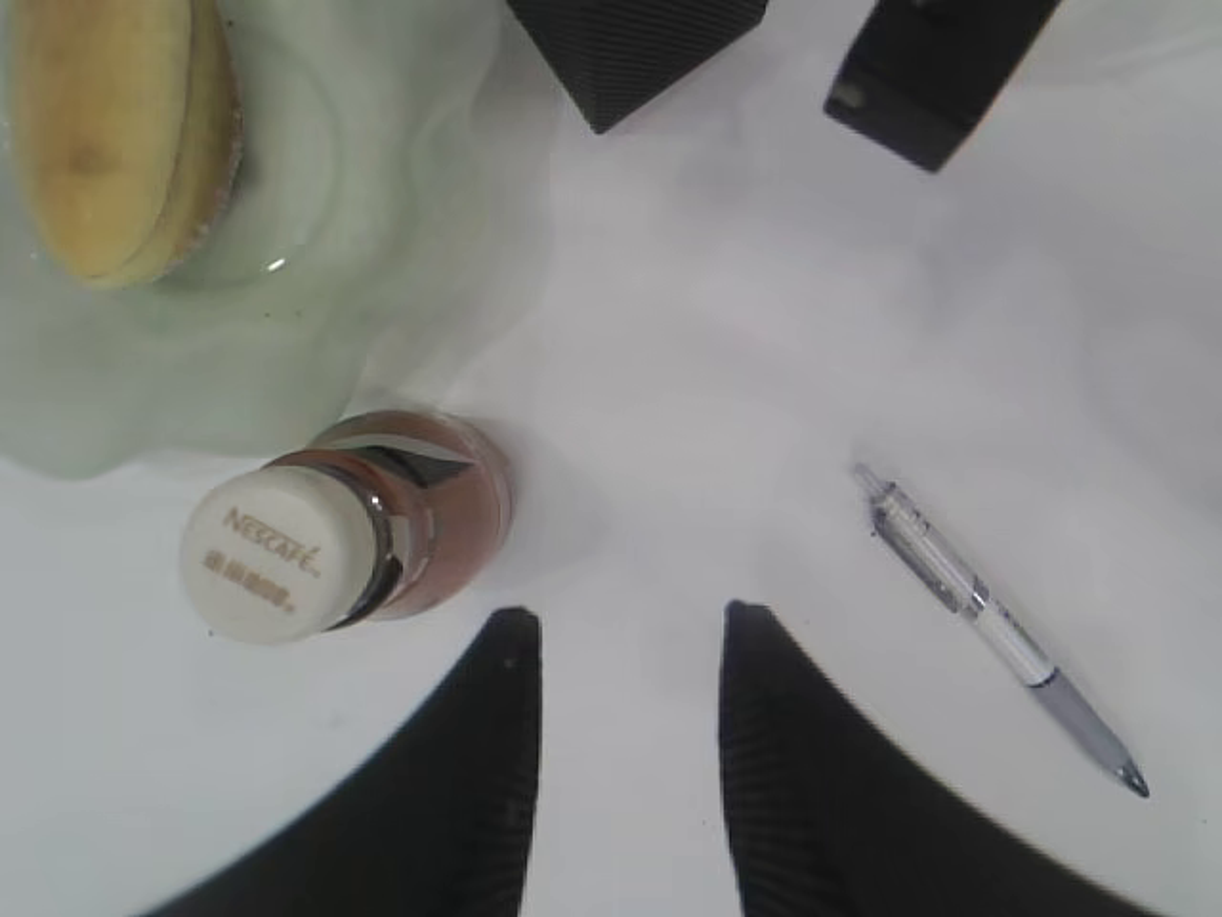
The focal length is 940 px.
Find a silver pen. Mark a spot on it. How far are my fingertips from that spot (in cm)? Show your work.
Where the fingertips would meet: pixel (628, 675), depth ≈ 12.0 cm
Silver pen: pixel (902, 526), depth ≈ 32.4 cm
Ahead = object depth - fingertip depth = 32.4 - 12.0 = 20.4 cm
Right of the fingertips ≈ 9.8 cm
Down from the fingertips ≈ 0.2 cm
Total distance = √(ahead² + right² + down²) = √(20.4² + 9.8² + 0.2²) = 22.6 cm
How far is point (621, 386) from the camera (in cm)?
33.1
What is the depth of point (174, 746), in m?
0.331
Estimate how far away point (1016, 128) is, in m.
0.332
